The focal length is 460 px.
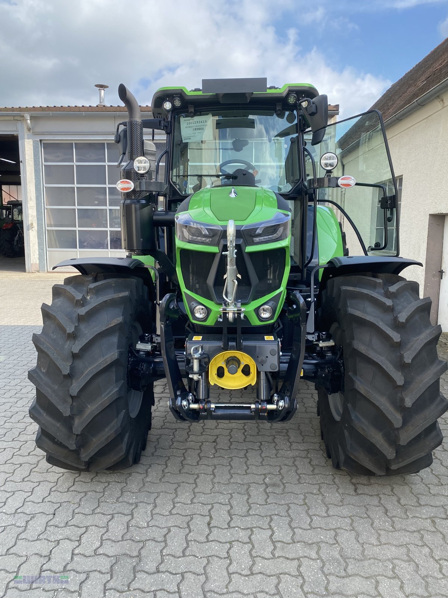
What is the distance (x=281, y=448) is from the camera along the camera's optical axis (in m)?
3.41

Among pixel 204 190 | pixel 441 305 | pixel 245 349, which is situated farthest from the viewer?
pixel 441 305

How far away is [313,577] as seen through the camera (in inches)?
85.4

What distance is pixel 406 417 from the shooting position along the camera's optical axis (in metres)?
2.50

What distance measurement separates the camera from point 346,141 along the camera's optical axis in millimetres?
4535

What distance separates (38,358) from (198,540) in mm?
1341

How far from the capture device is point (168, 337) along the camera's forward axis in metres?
2.79

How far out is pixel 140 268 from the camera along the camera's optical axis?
3252 mm

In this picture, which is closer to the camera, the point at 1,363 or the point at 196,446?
the point at 196,446

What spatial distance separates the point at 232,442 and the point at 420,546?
148 cm

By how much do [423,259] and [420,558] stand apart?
5784 millimetres

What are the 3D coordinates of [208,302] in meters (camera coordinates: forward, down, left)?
(2.71, 0.02, 0.09)

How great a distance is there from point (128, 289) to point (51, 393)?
0.78m

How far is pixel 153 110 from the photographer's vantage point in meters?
3.67

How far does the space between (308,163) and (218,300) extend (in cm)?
186

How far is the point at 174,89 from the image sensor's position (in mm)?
3475

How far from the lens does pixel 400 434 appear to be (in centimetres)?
249

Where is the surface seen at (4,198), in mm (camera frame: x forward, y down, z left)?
(32031, -6920, 15168)

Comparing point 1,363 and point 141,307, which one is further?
point 1,363

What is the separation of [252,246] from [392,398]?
1.13 meters

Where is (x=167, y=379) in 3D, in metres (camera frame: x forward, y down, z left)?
(2.69, 0.47, 0.33)

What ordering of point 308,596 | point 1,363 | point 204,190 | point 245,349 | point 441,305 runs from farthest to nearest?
point 441,305 → point 1,363 → point 204,190 → point 245,349 → point 308,596

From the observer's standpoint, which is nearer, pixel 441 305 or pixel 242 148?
pixel 242 148
